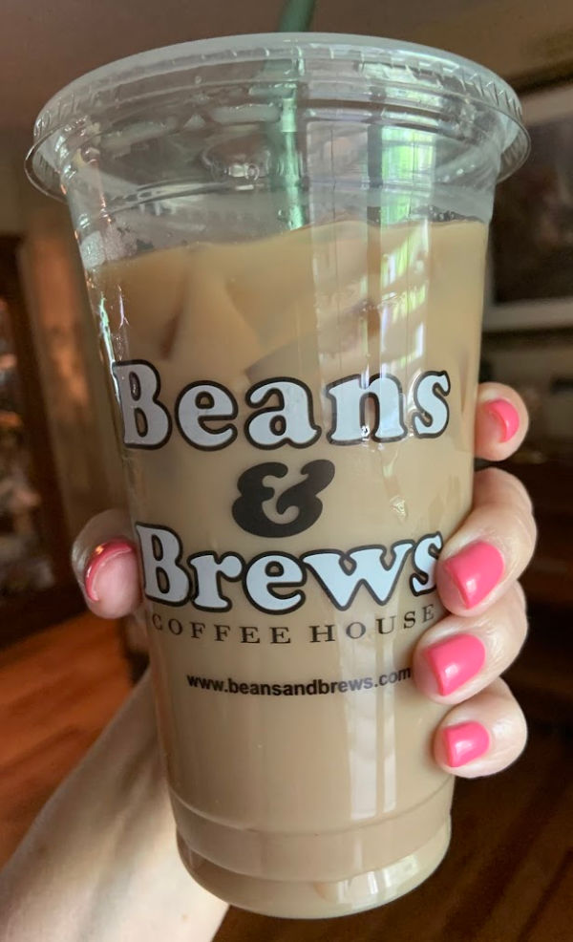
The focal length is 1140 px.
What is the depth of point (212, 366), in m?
0.223
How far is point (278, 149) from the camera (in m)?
0.221
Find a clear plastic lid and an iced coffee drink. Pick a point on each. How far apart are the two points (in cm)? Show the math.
Clear plastic lid: at (275, 64), depth ≈ 21.6 cm
Iced coffee drink: at (291, 423), depth ≈ 22.0 cm
Difference in the image plane ≈ 6.8 cm
Depth difference = 22.0 - 21.6 = 0.4 cm
Distance = √(difference in the image plane² + depth difference²) = √(6.8² + 0.4²) = 6.8 cm
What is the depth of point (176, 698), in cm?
24.9
